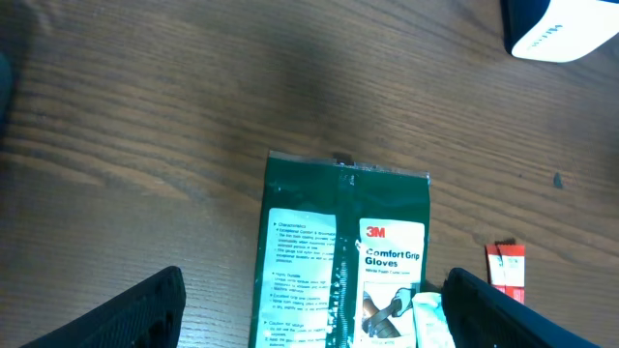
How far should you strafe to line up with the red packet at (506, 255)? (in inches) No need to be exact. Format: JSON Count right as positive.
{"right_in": 7}
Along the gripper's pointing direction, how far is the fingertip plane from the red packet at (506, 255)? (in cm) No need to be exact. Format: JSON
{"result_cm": 14}
